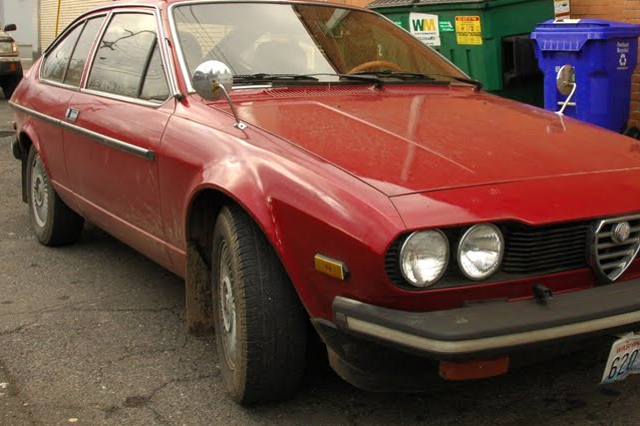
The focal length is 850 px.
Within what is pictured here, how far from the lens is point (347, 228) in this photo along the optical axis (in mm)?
2448

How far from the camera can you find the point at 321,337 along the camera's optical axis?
2.63m

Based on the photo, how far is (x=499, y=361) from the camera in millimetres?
2413

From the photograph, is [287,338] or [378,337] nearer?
[378,337]

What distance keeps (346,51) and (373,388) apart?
195 cm

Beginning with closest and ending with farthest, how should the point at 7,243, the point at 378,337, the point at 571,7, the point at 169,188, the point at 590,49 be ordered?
the point at 378,337 → the point at 169,188 → the point at 7,243 → the point at 590,49 → the point at 571,7

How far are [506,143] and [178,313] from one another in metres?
1.92

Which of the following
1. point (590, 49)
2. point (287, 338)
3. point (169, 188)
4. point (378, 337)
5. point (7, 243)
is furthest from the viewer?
point (590, 49)

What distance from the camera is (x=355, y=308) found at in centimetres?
246

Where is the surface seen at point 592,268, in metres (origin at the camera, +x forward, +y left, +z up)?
(2.61, -0.85, -0.17)

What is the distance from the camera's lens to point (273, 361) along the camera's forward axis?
9.49 feet

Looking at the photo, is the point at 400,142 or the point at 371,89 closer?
the point at 400,142

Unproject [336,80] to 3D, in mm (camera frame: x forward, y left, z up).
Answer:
(3802, -74, 593)

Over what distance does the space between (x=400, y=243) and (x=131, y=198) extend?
6.18 feet

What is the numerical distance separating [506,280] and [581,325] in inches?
9.9

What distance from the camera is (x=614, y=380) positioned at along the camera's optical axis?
2702mm

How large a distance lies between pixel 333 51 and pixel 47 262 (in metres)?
2.25

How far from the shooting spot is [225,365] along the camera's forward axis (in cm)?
319

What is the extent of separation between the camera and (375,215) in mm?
2410

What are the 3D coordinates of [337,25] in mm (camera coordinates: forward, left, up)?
(4204, -87, 932)

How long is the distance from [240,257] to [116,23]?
2.16m

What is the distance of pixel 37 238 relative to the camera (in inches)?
220

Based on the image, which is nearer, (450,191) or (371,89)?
(450,191)
